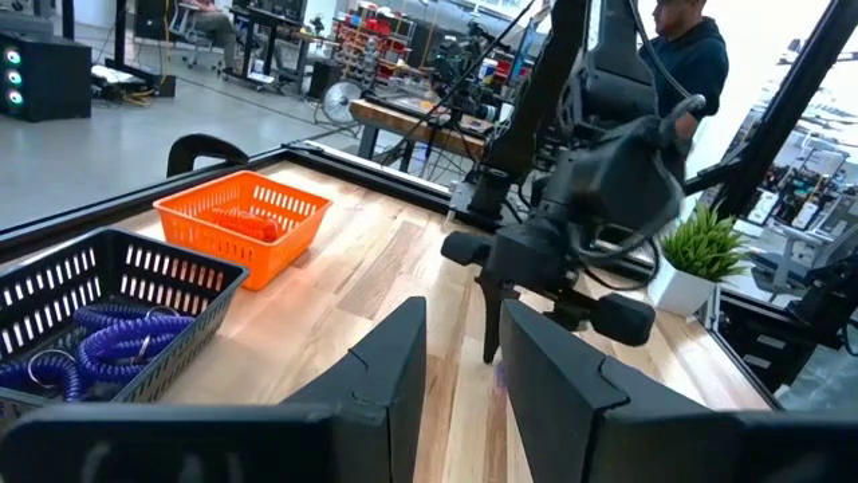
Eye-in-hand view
Is the black basket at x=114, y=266 inside 43 centimeters of the manipulator's finger tips? Return a boolean. true
how far r the fingers from the orange keychain
In centimeters, please. 41.1
